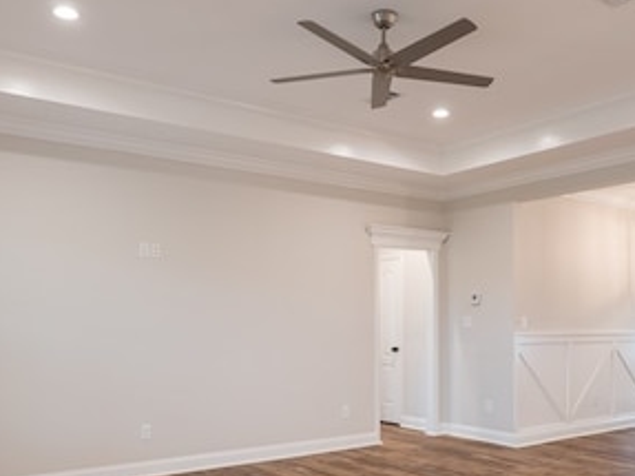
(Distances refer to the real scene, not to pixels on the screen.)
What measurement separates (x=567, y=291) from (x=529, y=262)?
2.43 ft

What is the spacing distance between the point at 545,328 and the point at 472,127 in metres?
2.44

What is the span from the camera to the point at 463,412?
7232mm

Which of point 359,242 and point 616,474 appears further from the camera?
point 359,242

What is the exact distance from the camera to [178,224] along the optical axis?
5925 mm

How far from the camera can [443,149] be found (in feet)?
22.3

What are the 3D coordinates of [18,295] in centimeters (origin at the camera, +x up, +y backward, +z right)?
(-45, -516, -219)

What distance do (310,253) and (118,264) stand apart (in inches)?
73.1

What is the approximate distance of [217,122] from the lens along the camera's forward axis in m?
5.53

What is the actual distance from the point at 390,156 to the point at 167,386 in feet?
9.60

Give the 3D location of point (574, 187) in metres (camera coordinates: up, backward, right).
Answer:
(0.46, -6.32, 2.42)

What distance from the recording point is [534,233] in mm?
7088

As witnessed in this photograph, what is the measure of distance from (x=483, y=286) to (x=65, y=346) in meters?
4.18

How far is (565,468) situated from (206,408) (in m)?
3.17

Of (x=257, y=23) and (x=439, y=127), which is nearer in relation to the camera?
(x=257, y=23)

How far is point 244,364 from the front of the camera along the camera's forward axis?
6.10m

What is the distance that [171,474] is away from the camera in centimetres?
553

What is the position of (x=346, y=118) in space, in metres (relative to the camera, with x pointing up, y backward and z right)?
(0.98, -5.88, 0.26)

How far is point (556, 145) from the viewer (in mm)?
5702

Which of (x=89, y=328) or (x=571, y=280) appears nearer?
(x=89, y=328)

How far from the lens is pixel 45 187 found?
5383 millimetres

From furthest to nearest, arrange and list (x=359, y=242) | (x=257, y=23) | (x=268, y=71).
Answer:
(x=359, y=242) → (x=268, y=71) → (x=257, y=23)

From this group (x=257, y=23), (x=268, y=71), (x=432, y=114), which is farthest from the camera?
(x=432, y=114)
